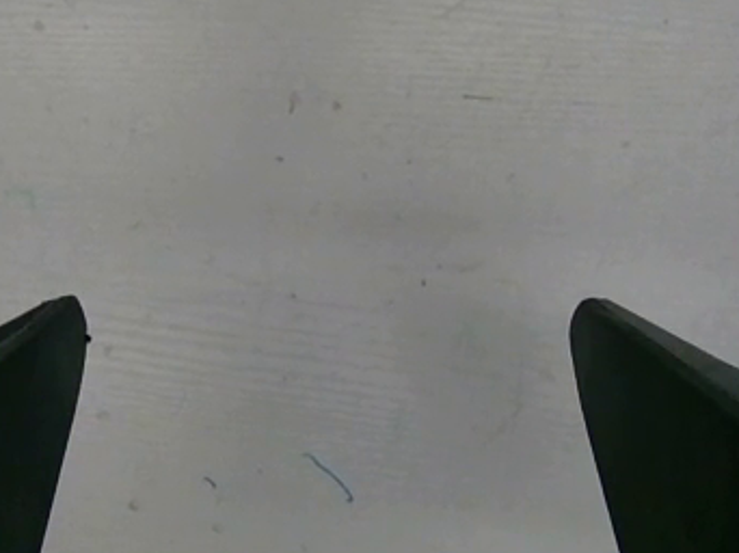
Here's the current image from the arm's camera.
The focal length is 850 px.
Work out how far the point at (560,199) is from the camera's viewpoint. Report lengths in mm. Number only.
291
Now find how far the point at (65,106) is from the point at (312,389). Report lengths in mm. Number only.
135
what's the real distance the point at (463,523) to the point at (560,199)
Report lengths in mm. Number only.
121
From the camera, how far is the point at (385,22)? Report lengths in mm. Number only.
286
